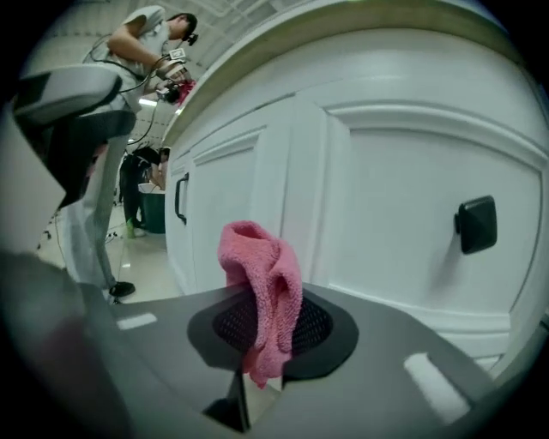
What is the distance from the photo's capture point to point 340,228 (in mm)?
90

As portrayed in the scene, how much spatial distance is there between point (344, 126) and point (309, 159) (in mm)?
37

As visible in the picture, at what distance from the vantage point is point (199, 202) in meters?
0.235

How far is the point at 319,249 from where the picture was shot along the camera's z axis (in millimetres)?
99

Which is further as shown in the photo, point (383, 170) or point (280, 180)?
point (280, 180)

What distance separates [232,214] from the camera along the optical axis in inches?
6.62

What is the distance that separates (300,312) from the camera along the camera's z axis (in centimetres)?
7.1

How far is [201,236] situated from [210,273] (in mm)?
77

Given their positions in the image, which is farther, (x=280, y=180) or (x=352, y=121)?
(x=280, y=180)

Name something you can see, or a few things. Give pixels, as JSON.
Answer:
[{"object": "knob", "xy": [478, 225]}]

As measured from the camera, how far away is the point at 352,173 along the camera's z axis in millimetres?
81

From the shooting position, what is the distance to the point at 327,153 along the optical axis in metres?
0.087

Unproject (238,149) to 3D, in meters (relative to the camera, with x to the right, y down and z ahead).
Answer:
(-0.047, -0.088, 0.153)

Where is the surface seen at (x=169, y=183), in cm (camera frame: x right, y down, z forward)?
(-43.1, -14.1, 43.1)

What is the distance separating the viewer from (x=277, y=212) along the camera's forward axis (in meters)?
0.120

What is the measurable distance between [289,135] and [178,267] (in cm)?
52.9

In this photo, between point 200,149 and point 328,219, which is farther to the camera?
point 200,149

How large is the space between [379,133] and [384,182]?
1.38 inches
